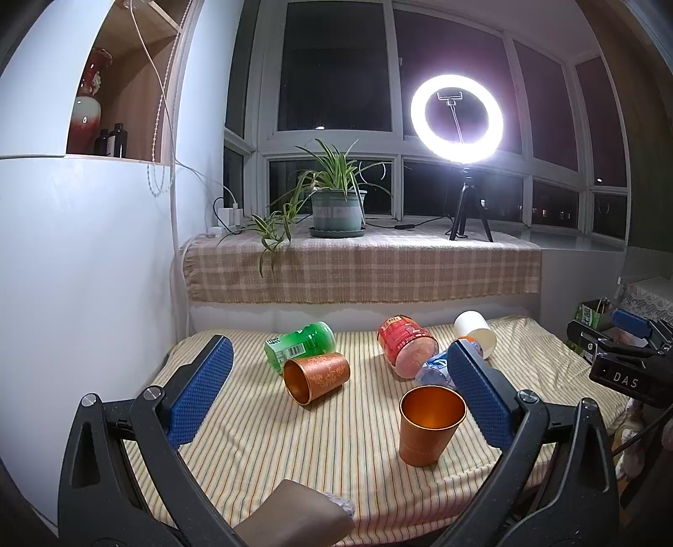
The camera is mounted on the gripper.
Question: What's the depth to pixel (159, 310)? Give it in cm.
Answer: 46.2 cm or so.

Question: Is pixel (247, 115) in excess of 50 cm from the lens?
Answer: yes

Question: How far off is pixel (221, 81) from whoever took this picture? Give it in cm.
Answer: Close to 64.2 cm.

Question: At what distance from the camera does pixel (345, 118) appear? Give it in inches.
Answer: Somewhere near 45.9 in.

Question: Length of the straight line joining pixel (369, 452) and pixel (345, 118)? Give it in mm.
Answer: About 1339 mm.

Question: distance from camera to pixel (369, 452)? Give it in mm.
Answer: Roughly 254 mm.

